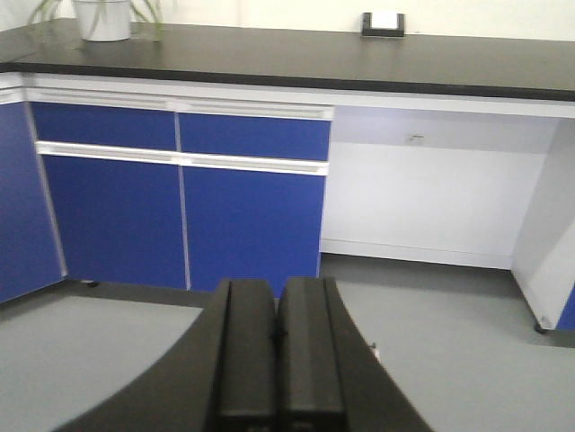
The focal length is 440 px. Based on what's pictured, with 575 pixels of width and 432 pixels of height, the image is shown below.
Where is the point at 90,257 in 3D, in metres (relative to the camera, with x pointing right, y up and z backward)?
(-0.571, -0.187, -1.364)

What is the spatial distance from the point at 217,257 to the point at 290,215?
0.27 meters

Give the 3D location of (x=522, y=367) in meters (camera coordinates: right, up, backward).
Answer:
(0.689, -0.480, -1.258)

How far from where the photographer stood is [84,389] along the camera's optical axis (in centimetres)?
114.2

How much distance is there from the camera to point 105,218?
4.235 feet

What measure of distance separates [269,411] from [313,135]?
1.05 m

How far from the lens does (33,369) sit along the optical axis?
3.906 feet

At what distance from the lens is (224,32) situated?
154.9 centimetres

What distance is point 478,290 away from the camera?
1.57 meters

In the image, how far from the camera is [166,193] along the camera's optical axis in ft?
4.03

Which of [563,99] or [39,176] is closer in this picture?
[563,99]

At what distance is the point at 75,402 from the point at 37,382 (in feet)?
0.44

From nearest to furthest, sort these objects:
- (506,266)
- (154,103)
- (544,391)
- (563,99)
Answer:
(563,99)
(154,103)
(544,391)
(506,266)

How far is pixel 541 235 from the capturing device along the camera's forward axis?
1.40 meters

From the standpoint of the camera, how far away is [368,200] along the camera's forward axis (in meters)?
1.56

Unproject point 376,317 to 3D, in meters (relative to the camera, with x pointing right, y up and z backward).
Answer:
(0.319, -0.386, -1.428)

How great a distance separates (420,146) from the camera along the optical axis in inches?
56.75

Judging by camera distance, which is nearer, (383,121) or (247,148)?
(247,148)

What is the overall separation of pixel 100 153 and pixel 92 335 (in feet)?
1.77

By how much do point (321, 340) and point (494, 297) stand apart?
1.65m

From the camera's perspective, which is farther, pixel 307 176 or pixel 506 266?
pixel 506 266

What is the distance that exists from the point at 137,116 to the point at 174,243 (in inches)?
15.11

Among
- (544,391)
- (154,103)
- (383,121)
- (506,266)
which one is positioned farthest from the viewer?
(506,266)
